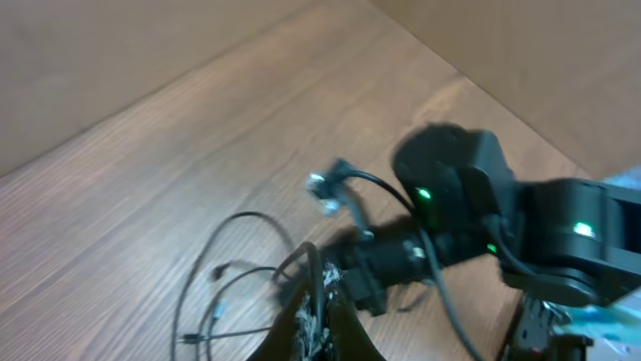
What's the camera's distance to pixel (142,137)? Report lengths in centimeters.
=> 55.1 centimeters.
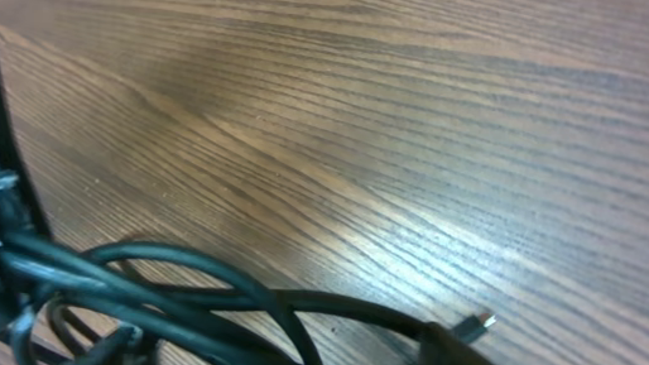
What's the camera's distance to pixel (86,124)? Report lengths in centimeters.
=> 32.8 centimeters.
